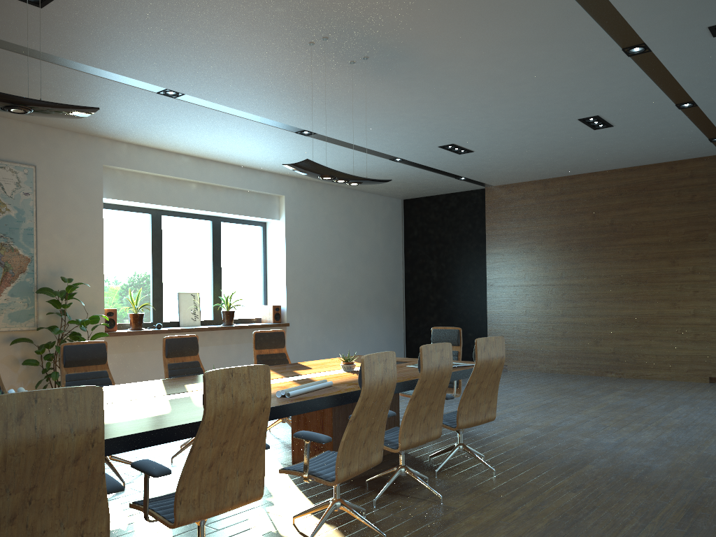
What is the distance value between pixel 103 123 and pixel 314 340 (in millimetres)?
5490

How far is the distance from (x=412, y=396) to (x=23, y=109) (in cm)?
293

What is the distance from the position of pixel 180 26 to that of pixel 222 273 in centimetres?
594

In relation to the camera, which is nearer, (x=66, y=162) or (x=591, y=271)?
(x=66, y=162)

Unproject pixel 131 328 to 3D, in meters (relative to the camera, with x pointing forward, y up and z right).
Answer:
(8.92, -0.46, -3.26)

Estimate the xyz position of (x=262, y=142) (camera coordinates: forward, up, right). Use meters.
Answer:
(8.87, 2.21, -1.37)

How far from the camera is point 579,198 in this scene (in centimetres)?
1145

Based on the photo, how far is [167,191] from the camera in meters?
9.41

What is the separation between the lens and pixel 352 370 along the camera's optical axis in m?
5.65

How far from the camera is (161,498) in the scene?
10.5 feet

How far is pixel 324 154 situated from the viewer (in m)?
9.64

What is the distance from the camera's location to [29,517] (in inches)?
91.1

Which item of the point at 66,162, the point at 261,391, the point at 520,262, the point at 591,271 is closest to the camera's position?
the point at 261,391

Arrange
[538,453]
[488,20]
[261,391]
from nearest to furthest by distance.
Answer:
[261,391], [488,20], [538,453]

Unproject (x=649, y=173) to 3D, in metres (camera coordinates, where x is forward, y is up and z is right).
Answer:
(10.69, 2.13, 5.04)

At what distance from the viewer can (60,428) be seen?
2.29 meters

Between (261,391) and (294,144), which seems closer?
(261,391)

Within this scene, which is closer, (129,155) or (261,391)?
(261,391)

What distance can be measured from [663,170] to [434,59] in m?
6.47

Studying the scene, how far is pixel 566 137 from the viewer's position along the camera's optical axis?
881cm

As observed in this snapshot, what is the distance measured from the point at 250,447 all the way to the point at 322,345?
28.7 ft

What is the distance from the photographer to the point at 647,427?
6766 mm

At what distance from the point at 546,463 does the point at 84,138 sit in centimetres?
700
